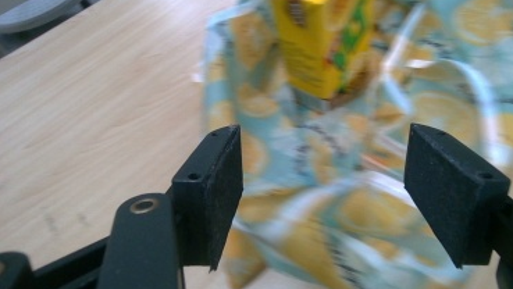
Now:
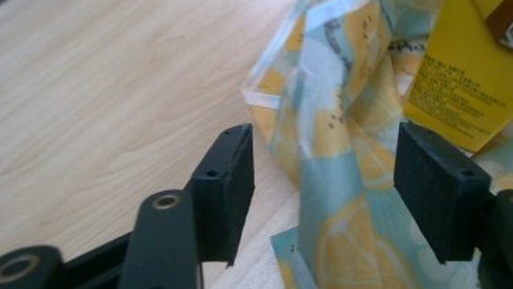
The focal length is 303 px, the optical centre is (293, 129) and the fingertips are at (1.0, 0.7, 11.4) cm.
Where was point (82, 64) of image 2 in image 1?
[87, 76]
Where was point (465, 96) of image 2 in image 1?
[302, 59]
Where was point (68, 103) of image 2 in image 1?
[75, 101]
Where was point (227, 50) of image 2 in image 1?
[189, 60]
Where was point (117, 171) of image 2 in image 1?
[107, 139]
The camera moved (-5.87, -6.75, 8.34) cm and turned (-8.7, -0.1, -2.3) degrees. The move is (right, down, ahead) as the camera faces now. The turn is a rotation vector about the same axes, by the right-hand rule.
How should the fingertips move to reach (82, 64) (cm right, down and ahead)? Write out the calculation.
Same point in image 1: (87, 76)
Lens distortion: small
Without the rotation = (87, 76) rotated by (8.7, 0.1, 2.3) degrees = (83, 18)
Shift in y = 18 - 64 = -46 px
Pixels from centre = 18 - 129 = -111 px
Depth = (focal length * move down - pixels from centre * move ahead) / shift = (303 * (-6.75) - (-111) * 8.34) / (-46) = (-2045.25 - (-925.74)) / (-46) = -1119.51 / (-46) = 24.3 cm
Right of the camera ≈ -17.1 cm
Down from the camera ≈ -5.3 cm
Offset = (right, down, depth) - fingertips = (-17.1, -5.3, 24.3) - (1.0, 0.7, 11.4) = (-18.1, -6.0, 12.9) cm
Is that point where the fingertips would close? no
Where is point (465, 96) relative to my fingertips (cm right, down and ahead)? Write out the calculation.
Same point in image 1: (302, 59)
Lens distortion: small
Without the rotation = (302, 59) rotated by (8.7, 0.1, 2.3) degrees = (307, 9)
Shift in x = 307 - 465 = -158 px
Pixels from centre = 307 - 293 = 14 px
Depth = (focal length * move right - pixels from centre * move ahead) / shift = (303 * (-5.87) - 14 * 8.34) / (-158) = (-1778.61 - 116.76) / (-158) = -1895.37 / (-158) = 12.0 cm
Right of the camera = (x - centre x) * depth / focal length = (465 - 293) * 12.0 / 303 = 6.8 cm
Down from the camera = (y - centre y) * depth / focal length = (96 - 129) * 12.0 / 303 = -1.3 cm
Offset = (right, down, depth) - fingertips = (6.8, -1.3, 12.0) - (1.0, 0.7, 11.4) = (5.8, -2.0, 0.6) cm
Is that point where the fingertips would close? no
